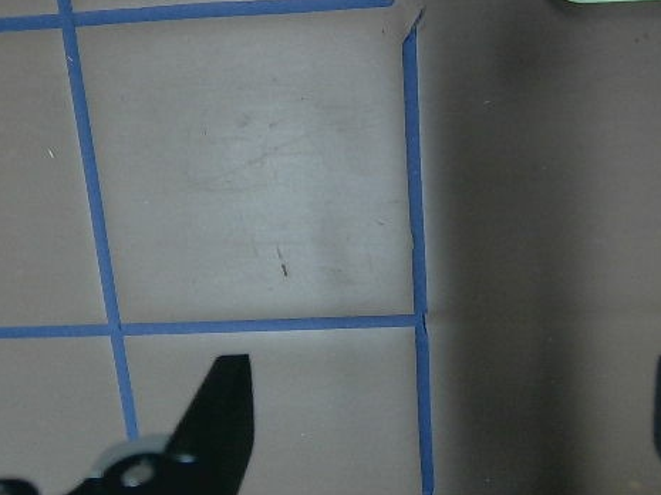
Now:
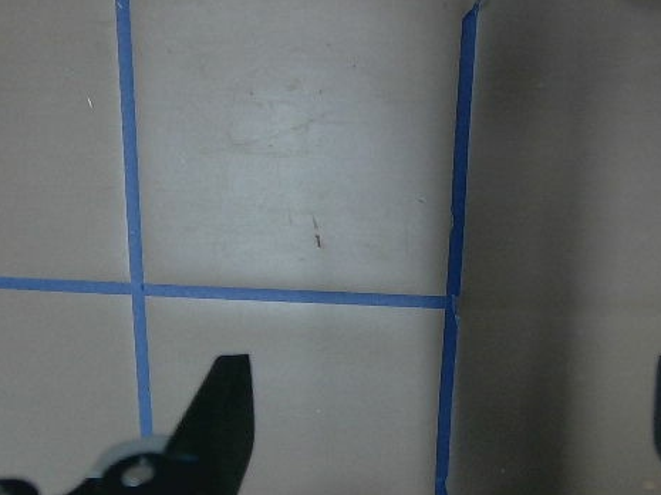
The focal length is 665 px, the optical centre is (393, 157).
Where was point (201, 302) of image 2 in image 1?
[177, 338]
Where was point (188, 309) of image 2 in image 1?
[166, 345]
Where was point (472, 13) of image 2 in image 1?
[411, 37]
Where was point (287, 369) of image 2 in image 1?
[267, 396]
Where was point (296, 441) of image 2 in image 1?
[283, 466]
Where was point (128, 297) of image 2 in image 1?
[107, 338]
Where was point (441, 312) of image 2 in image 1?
[411, 330]
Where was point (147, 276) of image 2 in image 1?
[123, 316]
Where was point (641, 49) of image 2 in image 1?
[581, 58]
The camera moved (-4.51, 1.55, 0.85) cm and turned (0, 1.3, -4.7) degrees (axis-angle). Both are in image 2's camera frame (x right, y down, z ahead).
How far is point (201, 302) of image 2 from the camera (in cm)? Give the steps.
In image 1: (177, 338)
Lens distortion: small
Without the rotation = (177, 338) rotated by (0, -1.3, 4.7) degrees = (146, 320)
Shift in x = 146 - 201 = -55 px
Pixels from centre = 146 - 393 = -247 px
Depth = (focal length × move right - pixels from centre × move ahead) / shift = (665 × (-4.51) - (-247) × 0.85) / (-55) = (-2999.15 - (-209.95)) / (-55) = -2789.2 / (-55) = 50.7 cm
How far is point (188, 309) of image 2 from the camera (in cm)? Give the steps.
In image 1: (166, 345)
Lens distortion: small
Without the rotation = (166, 345) rotated by (0, -1.3, 4.7) degrees = (134, 327)
Shift in x = 134 - 188 = -54 px
Pixels from centre = 134 - 393 = -259 px
Depth = (focal length × move right - pixels from centre × move ahead) / shift = (665 × (-4.51) - (-259) × 0.85) / (-54) = (-2999.15 - (-220.15)) / (-54) = -2779 / (-54) = 51.5 cm
